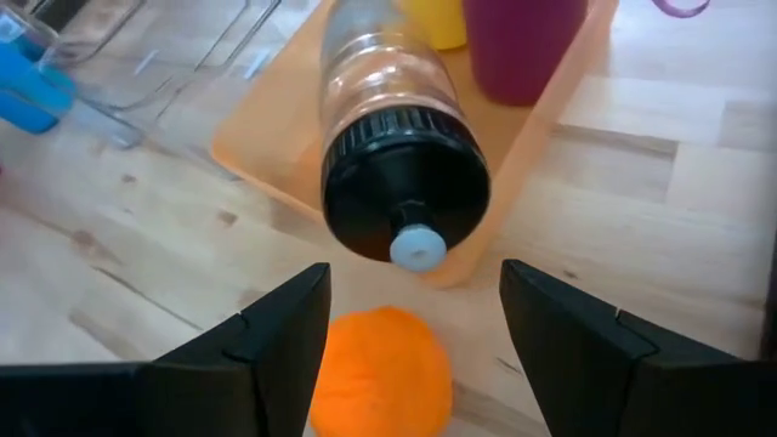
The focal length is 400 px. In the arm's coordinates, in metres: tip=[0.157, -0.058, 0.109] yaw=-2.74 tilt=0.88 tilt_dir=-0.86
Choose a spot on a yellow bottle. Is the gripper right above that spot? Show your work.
Yellow bottle: at (449, 35)
Spot straight below the gripper: (487, 349)
Offset right in the image ≈ 0.001 m
Offset up in the image ≈ 0.219 m
Image right, in the arm's axes = (cos(yaw), sin(yaw)) = (cos(-2.74), sin(-2.74)) = (-0.920, -0.391)
Image up, in the arm's axes = (-sin(yaw), cos(yaw)) = (0.391, -0.920)
Move = offset right × image right + offset up × image up = 0.001 × (-0.920, -0.391) + 0.219 × (0.391, -0.920) = (0.085, -0.202) m
Target = tip + move = (0.157, -0.058) + (0.085, -0.202) = (0.242, -0.260) m
Length of the move = √(0.085² + (-0.202)²) = 0.219 m
Lined up (within 0.02 m)? 0.219 ≥ 0.02, so no
